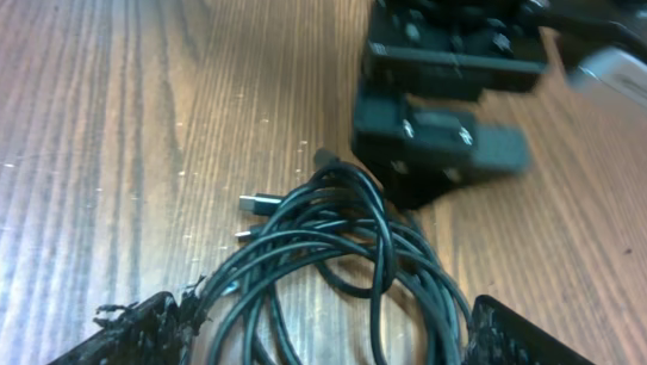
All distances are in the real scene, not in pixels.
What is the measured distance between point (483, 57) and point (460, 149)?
33 mm

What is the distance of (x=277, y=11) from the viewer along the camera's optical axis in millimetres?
288

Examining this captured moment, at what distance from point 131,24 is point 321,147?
0.497 feet

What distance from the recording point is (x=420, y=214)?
23.2 cm

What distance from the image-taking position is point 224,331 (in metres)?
0.179

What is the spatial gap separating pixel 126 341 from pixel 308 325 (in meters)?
0.133

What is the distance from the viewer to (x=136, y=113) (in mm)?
225

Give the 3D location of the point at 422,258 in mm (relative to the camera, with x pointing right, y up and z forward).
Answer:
(50, -38, 196)

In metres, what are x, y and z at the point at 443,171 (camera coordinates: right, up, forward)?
(0.052, 0.005, 0.167)

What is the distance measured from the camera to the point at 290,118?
9.67 inches

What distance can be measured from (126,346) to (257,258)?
0.121 metres

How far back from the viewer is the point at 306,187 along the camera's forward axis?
0.697 feet

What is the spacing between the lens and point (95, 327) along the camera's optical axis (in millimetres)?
174

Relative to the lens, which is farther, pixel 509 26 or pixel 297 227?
pixel 297 227

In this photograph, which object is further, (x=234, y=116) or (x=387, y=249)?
(x=234, y=116)

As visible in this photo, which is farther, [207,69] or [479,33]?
[207,69]

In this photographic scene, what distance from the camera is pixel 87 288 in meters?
0.180

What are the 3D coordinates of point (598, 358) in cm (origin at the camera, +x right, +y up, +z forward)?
(15.5, -9.9, 21.4)

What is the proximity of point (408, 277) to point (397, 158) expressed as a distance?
74 mm

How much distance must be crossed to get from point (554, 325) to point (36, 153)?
11.74 inches

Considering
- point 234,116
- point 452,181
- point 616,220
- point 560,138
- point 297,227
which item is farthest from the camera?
point 560,138

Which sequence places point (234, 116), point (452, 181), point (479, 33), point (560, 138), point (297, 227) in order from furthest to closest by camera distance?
point (560, 138)
point (234, 116)
point (297, 227)
point (452, 181)
point (479, 33)

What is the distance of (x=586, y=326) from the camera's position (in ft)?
0.726
